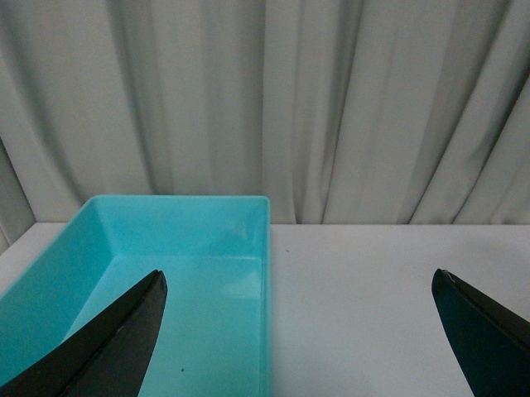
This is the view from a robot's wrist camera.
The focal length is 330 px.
Lateral shift needed to align the end effector with the turquoise plastic bin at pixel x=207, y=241? Measure in cm. Leave out the unit. Count right as positive.
Answer:
-9.1
How far ahead, along the approach direction, is the turquoise plastic bin from the gripper fingers? Measure in cm. Leave out the unit.
Answer:
31.0
